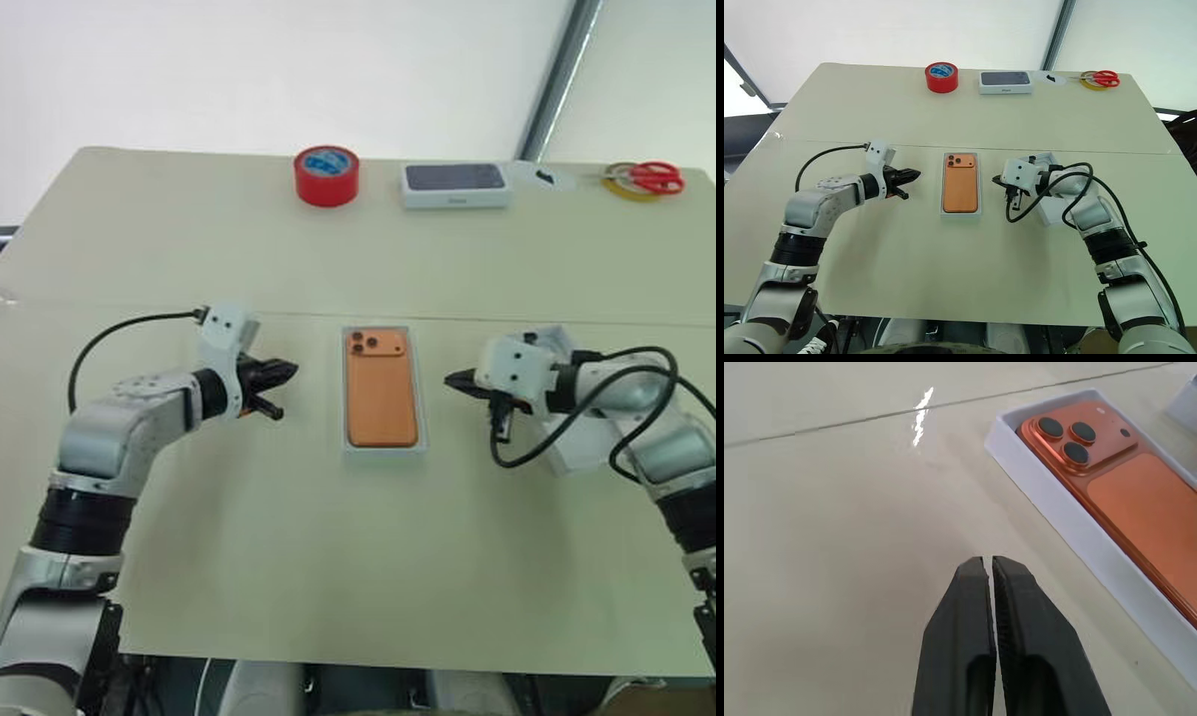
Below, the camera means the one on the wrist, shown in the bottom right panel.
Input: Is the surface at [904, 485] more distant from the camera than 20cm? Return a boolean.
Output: False
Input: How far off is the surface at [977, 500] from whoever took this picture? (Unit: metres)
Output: 0.152m
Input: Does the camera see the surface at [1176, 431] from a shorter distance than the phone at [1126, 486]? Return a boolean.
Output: False
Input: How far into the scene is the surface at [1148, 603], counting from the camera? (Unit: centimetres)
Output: 13.0cm
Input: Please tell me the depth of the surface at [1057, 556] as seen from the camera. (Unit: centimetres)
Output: 14.7cm
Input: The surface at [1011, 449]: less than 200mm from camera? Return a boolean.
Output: True
